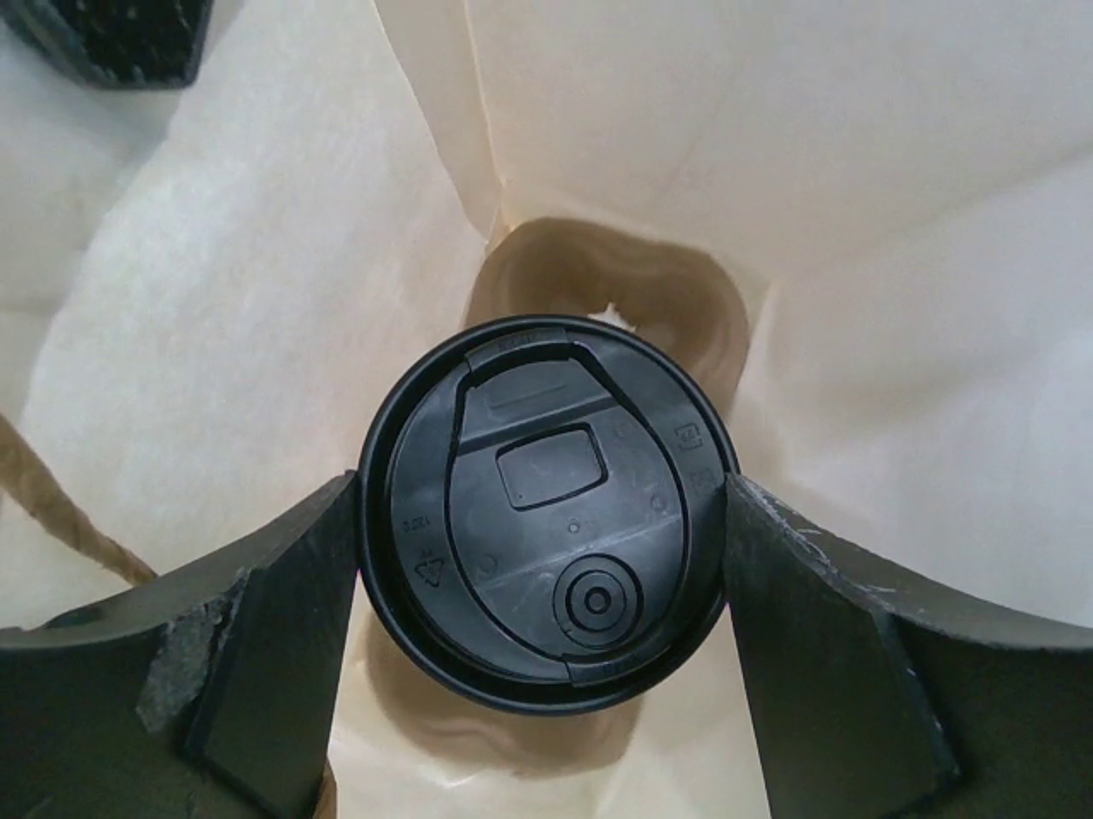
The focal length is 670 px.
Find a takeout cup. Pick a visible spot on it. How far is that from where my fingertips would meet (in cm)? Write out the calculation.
Where the fingertips would meet: at (542, 482), depth ≈ 14.9 cm
Takeout cup: at (514, 463), depth ≈ 13.9 cm
Forward = object depth - fingertip depth = 13.9 - 14.9 = -1.0 cm
Right of the fingertips ≈ -0.6 cm
Down from the fingertips ≈ -0.5 cm
Total distance = √(forward² + right² + down²) = √((-1.0)² + (-0.6)² + (-0.5)²) = 1.3 cm
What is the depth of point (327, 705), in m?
0.113
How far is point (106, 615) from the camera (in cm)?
7.5
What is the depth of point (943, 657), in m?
0.062
